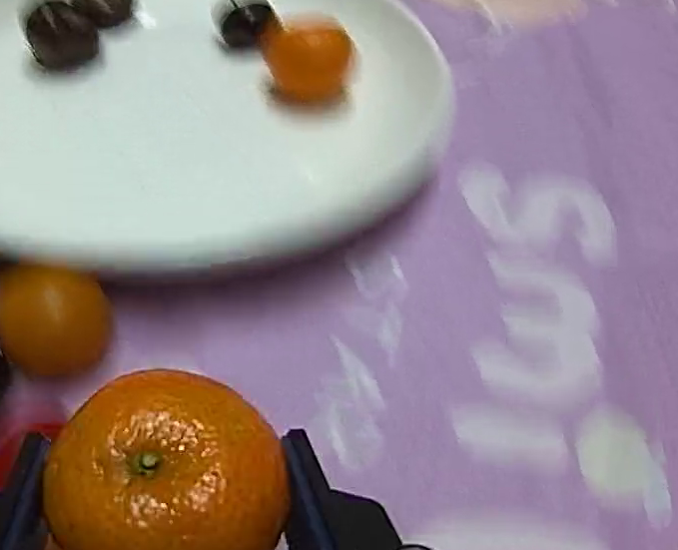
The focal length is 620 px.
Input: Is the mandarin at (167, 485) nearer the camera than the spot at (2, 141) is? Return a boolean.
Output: True
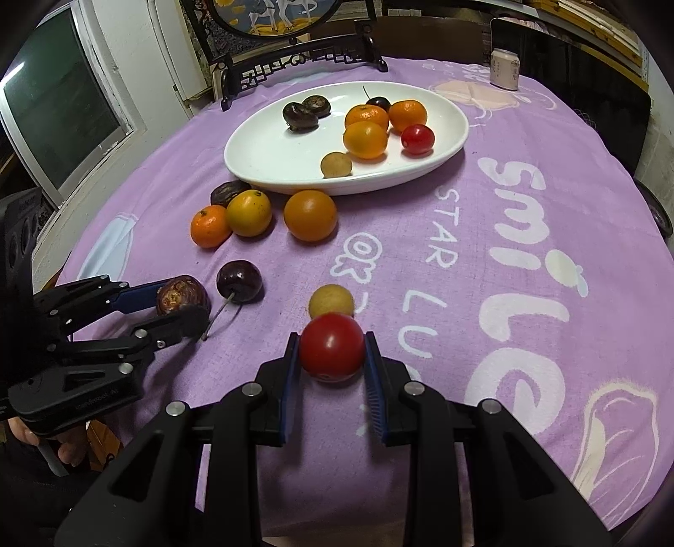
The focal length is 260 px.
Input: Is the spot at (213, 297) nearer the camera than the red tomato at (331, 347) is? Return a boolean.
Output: False
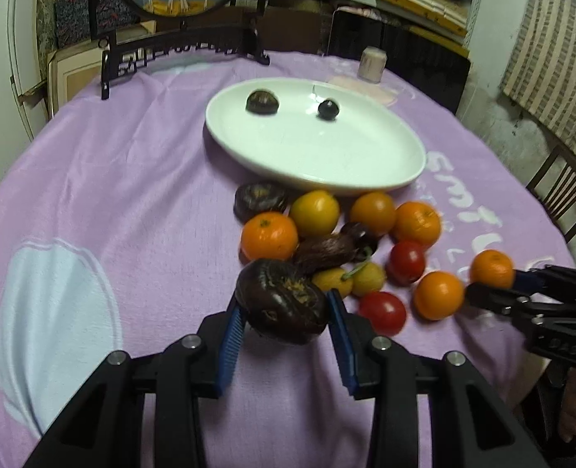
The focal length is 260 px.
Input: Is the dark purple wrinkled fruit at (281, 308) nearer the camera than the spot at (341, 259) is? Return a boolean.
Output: True
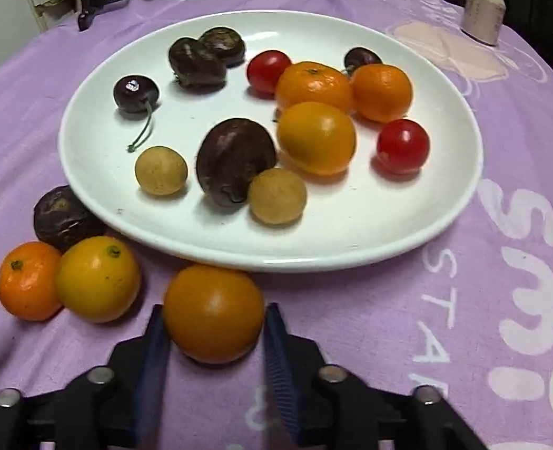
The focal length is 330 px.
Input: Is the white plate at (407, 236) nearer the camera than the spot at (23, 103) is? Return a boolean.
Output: True
